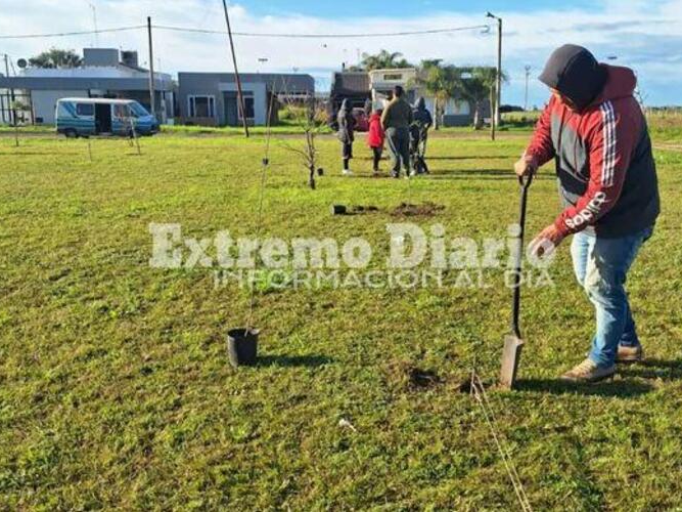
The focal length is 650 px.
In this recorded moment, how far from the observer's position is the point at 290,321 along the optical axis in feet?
15.6

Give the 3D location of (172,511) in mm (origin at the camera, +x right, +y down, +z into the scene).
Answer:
(-669, 1012, 2598)

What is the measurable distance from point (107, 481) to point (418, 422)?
146 cm

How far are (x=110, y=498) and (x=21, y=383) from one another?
139 cm

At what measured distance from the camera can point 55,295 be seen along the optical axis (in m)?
5.38

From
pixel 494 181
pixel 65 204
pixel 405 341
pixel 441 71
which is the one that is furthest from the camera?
pixel 441 71

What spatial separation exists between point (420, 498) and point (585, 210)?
1.51 metres

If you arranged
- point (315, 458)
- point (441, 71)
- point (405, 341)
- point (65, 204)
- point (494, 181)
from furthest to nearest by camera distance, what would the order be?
point (441, 71) → point (494, 181) → point (65, 204) → point (405, 341) → point (315, 458)

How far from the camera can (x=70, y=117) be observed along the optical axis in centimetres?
3184

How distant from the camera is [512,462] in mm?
2882

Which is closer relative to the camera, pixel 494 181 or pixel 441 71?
pixel 494 181

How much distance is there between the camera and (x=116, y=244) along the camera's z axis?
7.28 meters

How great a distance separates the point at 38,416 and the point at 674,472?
304 centimetres

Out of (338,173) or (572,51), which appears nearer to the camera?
(572,51)

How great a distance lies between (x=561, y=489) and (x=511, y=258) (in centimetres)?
409

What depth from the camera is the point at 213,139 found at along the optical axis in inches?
1135

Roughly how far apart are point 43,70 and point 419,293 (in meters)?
54.2

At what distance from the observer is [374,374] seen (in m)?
3.80

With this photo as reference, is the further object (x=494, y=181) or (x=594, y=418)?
(x=494, y=181)

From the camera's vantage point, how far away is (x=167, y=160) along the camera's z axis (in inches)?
705

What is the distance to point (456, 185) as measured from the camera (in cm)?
1174

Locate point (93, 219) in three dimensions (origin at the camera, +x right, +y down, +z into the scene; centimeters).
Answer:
(-330, -48, 875)

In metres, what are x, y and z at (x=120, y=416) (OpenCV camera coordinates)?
(-1.12, 0.81, 3.34)
